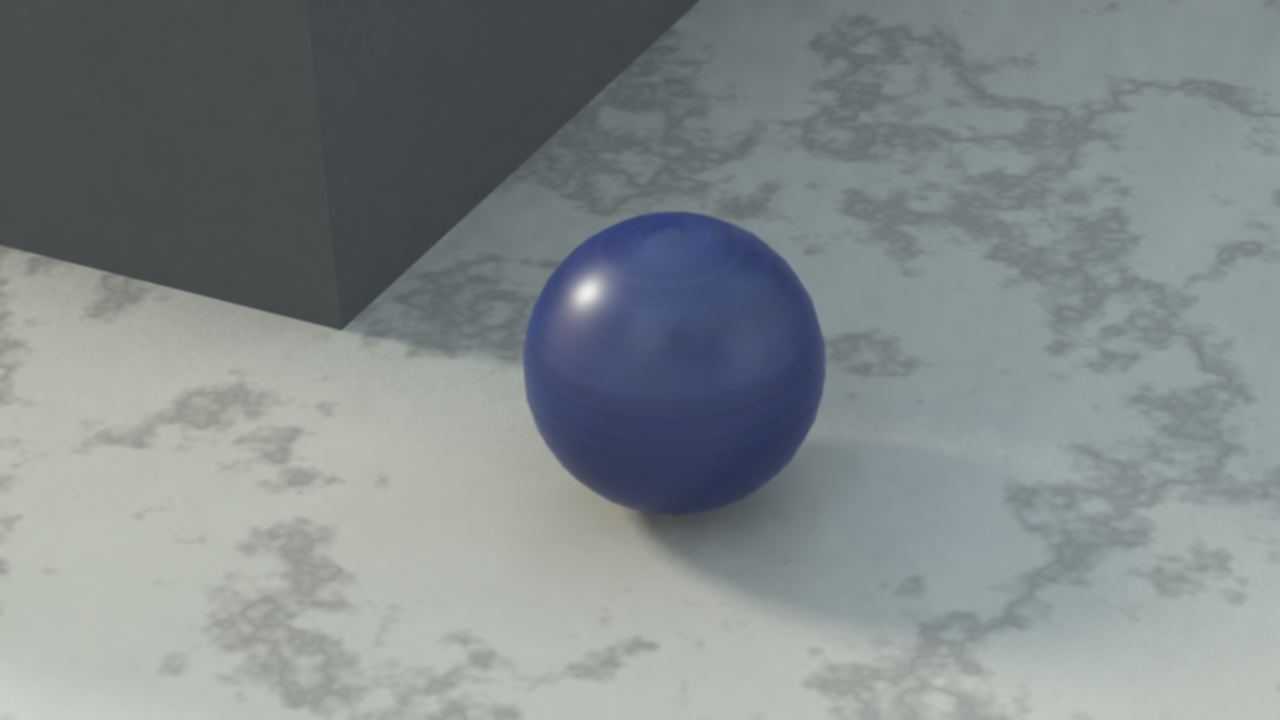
[request] Are the camera and the ball at (674, 363) separated by more than 90 cm? Return a boolean.
[reply] false
[request] Say the depth of the surface at (413, 259). Answer in centimeters.
[reply] 52 cm
[request] Next, the distance between the surface at (443, 151) and the surface at (589, 435). Answer in centimeters.
[reply] 10 cm
[request] What's nearer the camera in this picture, the surface at (1207, 129) or the surface at (711, 421)?
[reply] the surface at (711, 421)
[request] What depth does the camera see the surface at (443, 151) at in centimeters?
[reply] 52 cm
